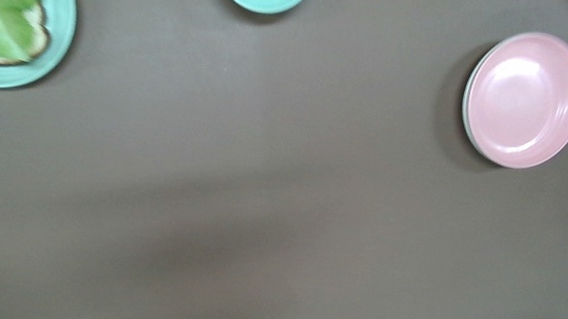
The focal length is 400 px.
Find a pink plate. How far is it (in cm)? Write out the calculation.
Location: (521, 90)
Edge pixels: (520, 35), (520, 167)
Size in the image = 167 - 35 = 132 px
True size: about 19.9 cm
Distance from the camera = focal length * true size / size in the image = 400 * 19.9 / 132 = 60.3 cm
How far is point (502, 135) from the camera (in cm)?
62.1
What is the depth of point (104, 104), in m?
0.542
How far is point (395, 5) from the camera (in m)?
0.569
